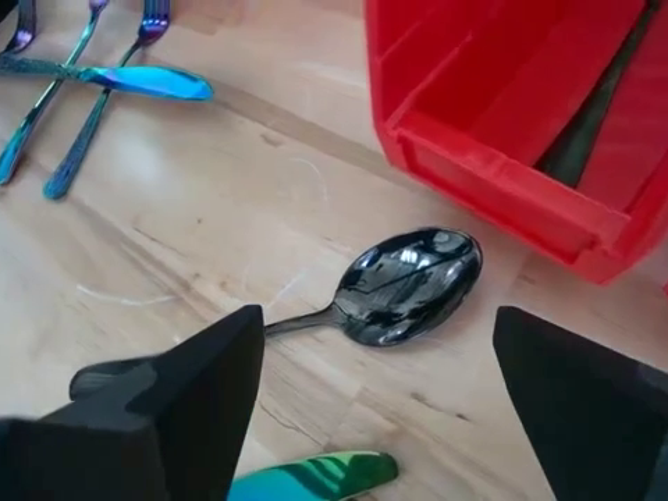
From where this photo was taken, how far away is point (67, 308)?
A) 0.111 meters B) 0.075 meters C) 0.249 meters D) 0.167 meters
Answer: C
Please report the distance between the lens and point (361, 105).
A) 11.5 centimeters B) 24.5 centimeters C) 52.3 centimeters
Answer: B
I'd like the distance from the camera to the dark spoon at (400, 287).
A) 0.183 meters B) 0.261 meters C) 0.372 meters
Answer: A
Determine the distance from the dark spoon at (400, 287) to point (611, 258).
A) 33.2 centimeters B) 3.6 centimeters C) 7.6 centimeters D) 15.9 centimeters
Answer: C
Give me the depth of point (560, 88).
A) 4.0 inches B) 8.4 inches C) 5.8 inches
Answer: B
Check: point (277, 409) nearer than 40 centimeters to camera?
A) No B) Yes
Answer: B
